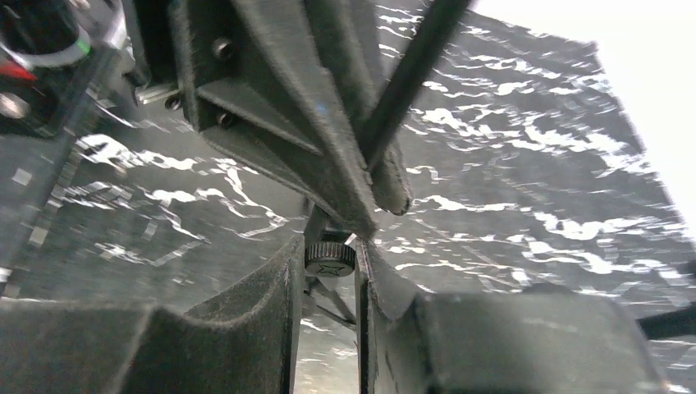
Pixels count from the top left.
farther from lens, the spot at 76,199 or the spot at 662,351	spot at 662,351
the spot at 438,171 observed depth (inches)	15.4
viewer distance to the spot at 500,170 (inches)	16.5
